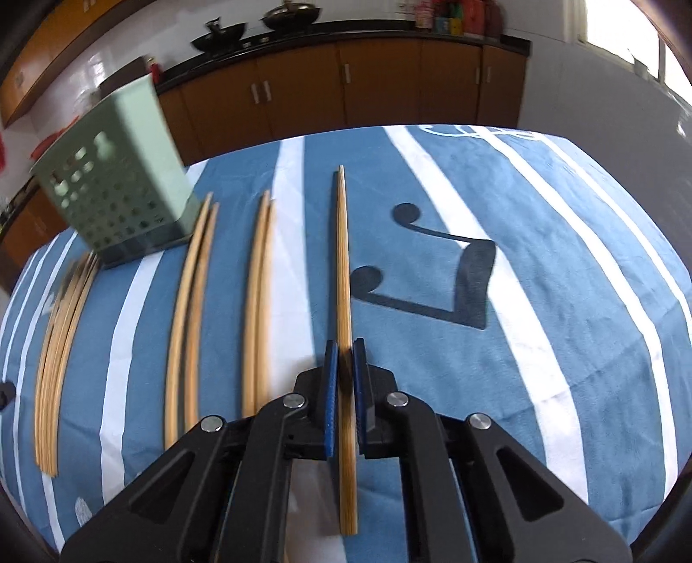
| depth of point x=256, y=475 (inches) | 1.9 |
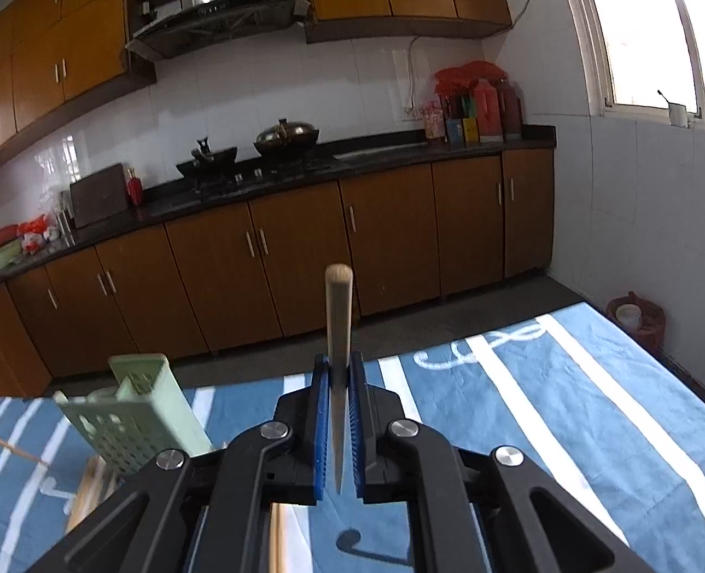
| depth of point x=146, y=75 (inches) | 50.2 |
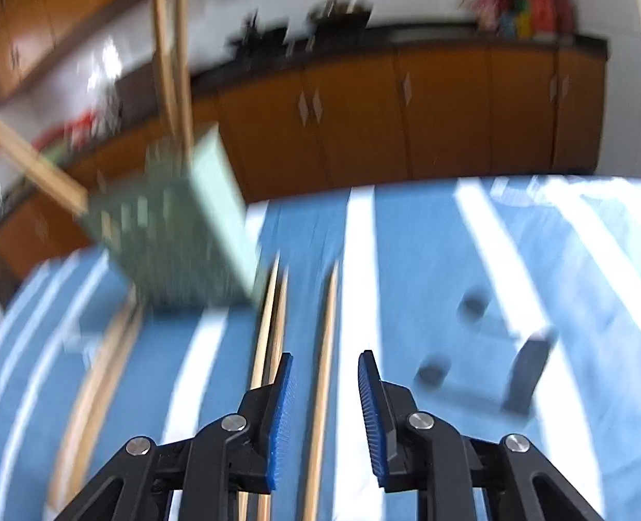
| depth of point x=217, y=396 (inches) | 8.5 |
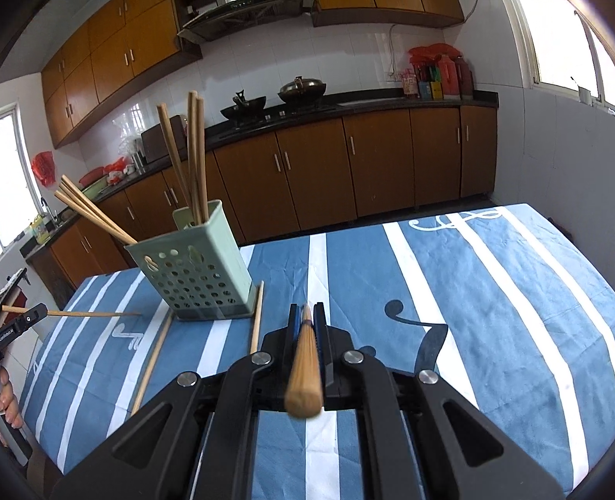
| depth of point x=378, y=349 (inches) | 8.9 |
